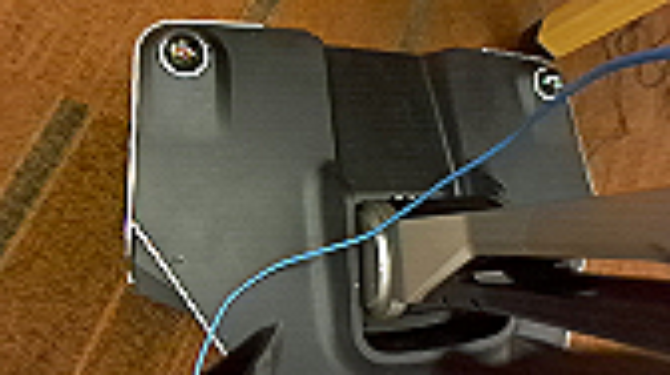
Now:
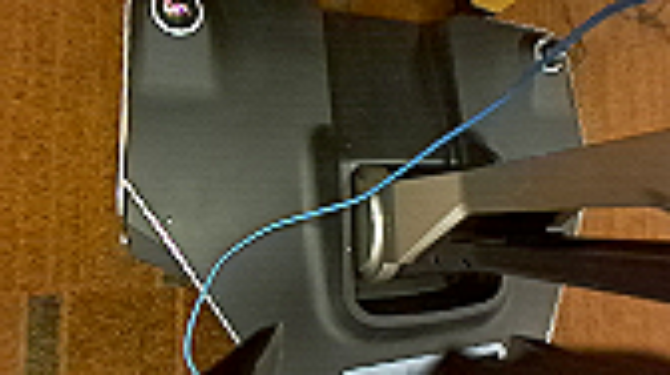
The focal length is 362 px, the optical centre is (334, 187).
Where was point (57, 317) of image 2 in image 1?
[78, 124]
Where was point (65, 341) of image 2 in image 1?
[73, 148]
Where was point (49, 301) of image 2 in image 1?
[79, 108]
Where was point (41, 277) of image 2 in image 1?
[84, 86]
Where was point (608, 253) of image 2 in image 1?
on the gripper
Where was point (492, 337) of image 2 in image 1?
hidden
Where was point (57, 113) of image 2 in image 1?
out of view
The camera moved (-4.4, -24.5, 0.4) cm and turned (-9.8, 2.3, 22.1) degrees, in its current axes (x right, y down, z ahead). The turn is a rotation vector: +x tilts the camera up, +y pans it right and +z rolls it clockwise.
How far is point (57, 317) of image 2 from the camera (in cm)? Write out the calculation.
Same point in image 1: (78, 124)
Lens distortion: small
Corrected for the turn = (78, 124) rotated by (9.8, -2.3, -22.1) degrees = (33, 168)
Disparity in y = 168 - 317 = -149 px
Pixels from centre = 168 - 187 = -19 px
Depth = (focal length * move down - pixels from centre * move ahead) / disparity = (362 * (-24.5) - (-19) * 0.4) / (-149) = (-8869 - (-7.6)) / (-149) = -8861.4 / (-149) = 59.5 cm
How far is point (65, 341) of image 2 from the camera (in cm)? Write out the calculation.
Same point in image 1: (73, 148)
Lens distortion: small
Corrected for the turn = (73, 148) rotated by (9.8, -2.3, -22.1) degrees = (41, 193)
Disparity in y = 193 - 341 = -148 px
Pixels from centre = 193 - 187 = 6 px
Depth = (focal length * move down - pixels from centre * move ahead) / disparity = (362 * (-24.5) - 6 * 0.4) / (-148) = (-8869 - 2.4) / (-148) = -8871.4 / (-148) = 59.9 cm
